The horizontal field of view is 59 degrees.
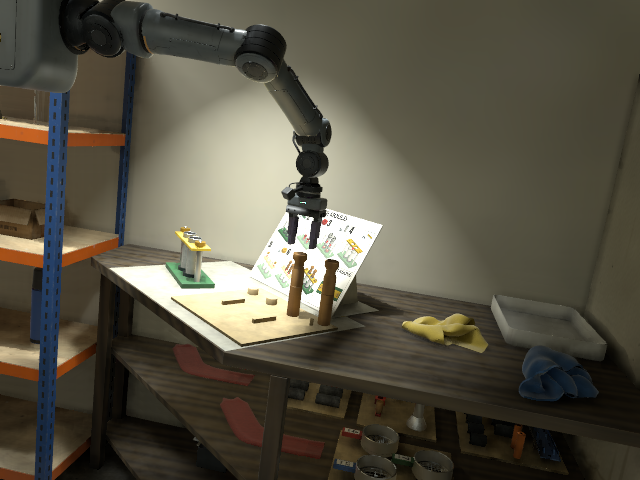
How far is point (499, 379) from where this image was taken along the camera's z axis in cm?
131.9

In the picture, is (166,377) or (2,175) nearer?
(166,377)

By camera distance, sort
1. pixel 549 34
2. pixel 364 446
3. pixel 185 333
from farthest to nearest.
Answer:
pixel 549 34, pixel 364 446, pixel 185 333

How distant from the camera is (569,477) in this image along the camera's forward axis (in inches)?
62.92

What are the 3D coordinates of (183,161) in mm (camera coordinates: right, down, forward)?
(-490, -282, 2045)

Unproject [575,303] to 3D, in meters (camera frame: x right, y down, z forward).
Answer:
(0.851, 0.212, 1.899)

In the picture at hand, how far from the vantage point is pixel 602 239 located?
184.2cm

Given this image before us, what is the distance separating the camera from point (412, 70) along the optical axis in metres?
1.862

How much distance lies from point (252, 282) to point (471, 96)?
3.047 feet

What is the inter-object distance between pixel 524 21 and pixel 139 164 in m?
1.390

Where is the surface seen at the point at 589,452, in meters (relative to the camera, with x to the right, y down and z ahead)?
(0.786, 0.620, 1.662)

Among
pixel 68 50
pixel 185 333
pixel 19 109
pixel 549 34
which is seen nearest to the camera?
pixel 68 50

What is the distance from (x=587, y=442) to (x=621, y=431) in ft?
2.009

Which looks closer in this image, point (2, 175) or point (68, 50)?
point (68, 50)

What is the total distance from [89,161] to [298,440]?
4.166 ft

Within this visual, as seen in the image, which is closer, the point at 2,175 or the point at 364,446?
the point at 364,446

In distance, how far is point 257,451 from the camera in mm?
1521

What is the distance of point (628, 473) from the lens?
1.396 m

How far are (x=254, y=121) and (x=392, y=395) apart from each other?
3.708ft

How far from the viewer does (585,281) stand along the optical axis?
1882mm

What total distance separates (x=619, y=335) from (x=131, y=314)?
165.0cm

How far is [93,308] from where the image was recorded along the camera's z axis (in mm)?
2205

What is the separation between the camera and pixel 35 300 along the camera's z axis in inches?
76.62
